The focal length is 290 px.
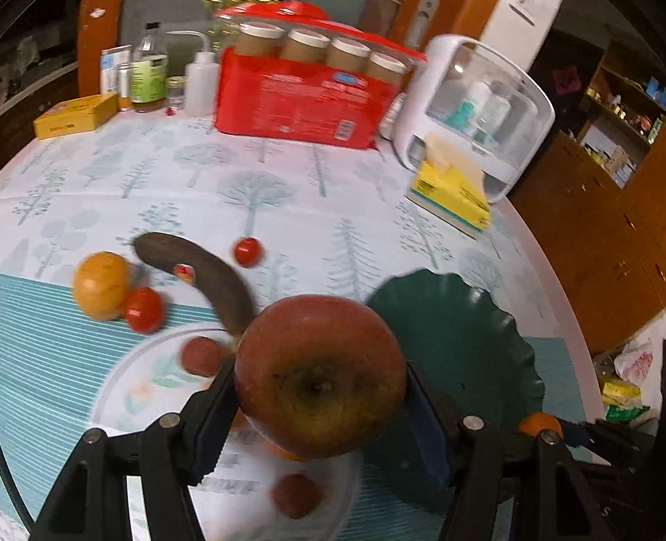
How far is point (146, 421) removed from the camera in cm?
14.6

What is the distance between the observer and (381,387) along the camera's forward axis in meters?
0.086

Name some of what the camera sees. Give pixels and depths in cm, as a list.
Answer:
- white floral plate (153, 386): 16.4 cm
- red apple (319, 373): 8.5 cm
- tomato (144, 308): 17.5 cm
- yellow-orange fruit (99, 284): 15.4 cm
- blackened banana (199, 268): 20.7 cm

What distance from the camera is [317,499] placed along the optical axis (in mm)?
135

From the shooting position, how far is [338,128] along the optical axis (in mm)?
443

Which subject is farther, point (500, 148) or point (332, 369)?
point (500, 148)

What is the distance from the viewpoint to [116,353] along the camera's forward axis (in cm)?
16.7

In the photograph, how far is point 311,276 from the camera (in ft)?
0.896

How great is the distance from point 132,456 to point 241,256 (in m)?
0.203

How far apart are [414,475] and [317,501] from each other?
0.075 m

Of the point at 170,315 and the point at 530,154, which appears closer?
the point at 170,315

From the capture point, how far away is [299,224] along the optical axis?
12.44 inches

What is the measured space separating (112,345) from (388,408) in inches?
8.23

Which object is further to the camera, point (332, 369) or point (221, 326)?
point (221, 326)

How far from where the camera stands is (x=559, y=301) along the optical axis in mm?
421

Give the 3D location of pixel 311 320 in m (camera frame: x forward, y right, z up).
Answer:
(0.090, -0.007, -0.016)

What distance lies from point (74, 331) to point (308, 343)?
222 millimetres

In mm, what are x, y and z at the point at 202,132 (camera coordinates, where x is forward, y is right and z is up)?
(400, -212, 235)
